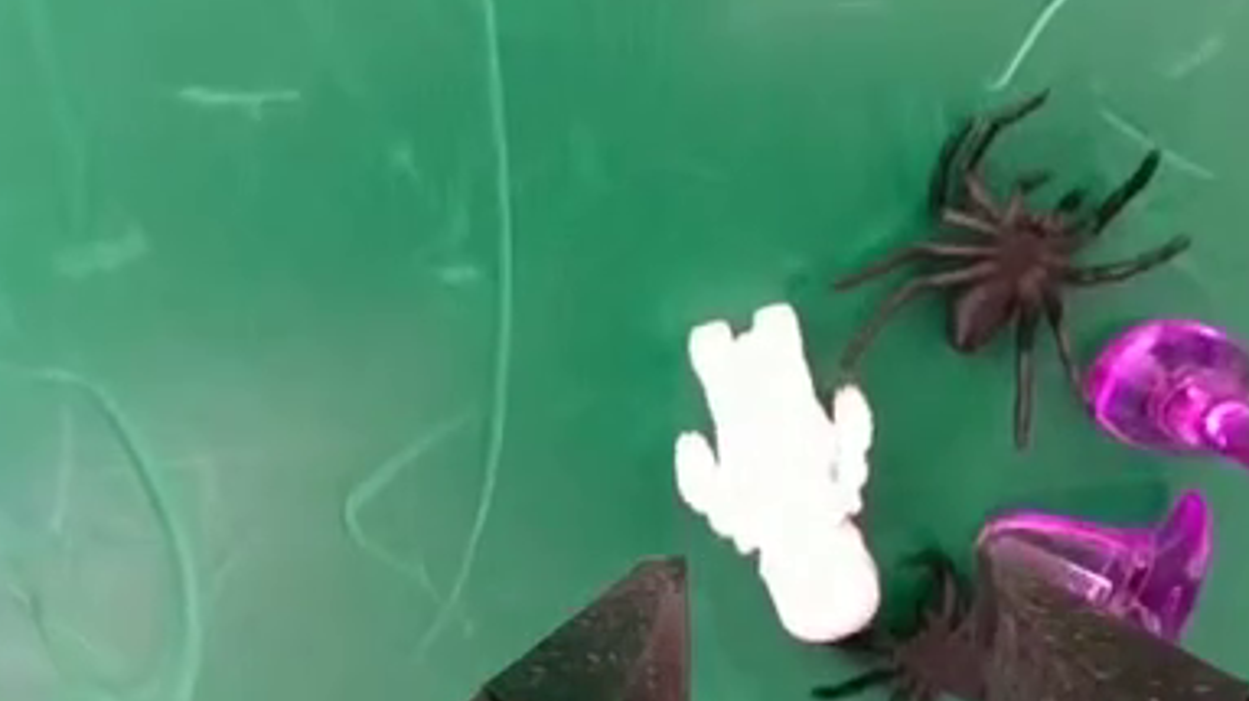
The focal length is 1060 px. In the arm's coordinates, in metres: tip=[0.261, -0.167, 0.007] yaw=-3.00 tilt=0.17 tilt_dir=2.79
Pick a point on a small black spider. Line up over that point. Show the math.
Small black spider: at (934, 666)
Spot straight below the gripper: (826, 578)
Error right in the picture ≈ 0.015 m
Error up in the picture ≈ -0.017 m
Picture right, in the arm's axes = (cos(yaw), sin(yaw)) = (cos(-3.00), sin(-3.00)) = (-0.990, -0.141)
Picture up, in the arm's axes = (-sin(yaw), cos(yaw)) = (0.141, -0.990)
Move = error right × picture right + error up × picture up = 0.015 × (-0.990, -0.141) + (-0.017) × (0.141, -0.990) = (-0.017, 0.015) m
New position = tip + move = (0.261, -0.167) + (-0.017, 0.015) = (0.244, -0.152) m
Length of the move = √((-0.017)² + 0.015²) = 0.023 m
Lined up before moving (within 0.02 m)? 0.023 ≥ 0.02, so no
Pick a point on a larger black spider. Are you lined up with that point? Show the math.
Larger black spider: at (1009, 265)
Spot straight below the gripper: (826, 578)
Error right in the picture ≈ 0.020 m
Error up in the picture ≈ 0.032 m
Picture right, in the arm's axes = (cos(yaw), sin(yaw)) = (cos(-3.00), sin(-3.00)) = (-0.990, -0.141)
Picture up, in the arm's axes = (-sin(yaw), cos(yaw)) = (0.141, -0.990)
Move = error right × picture right + error up × picture up = 0.020 × (-0.990, -0.141) + 0.032 × (0.141, -0.990) = (-0.015, -0.035) m
New position = tip + move = (0.261, -0.167) + (-0.015, -0.035) = (0.246, -0.202) m
Length of the move = √((-0.015)² + (-0.035)²) = 0.038 m
Lined up (within 0.02 m)? 0.038 ≥ 0.02, so no
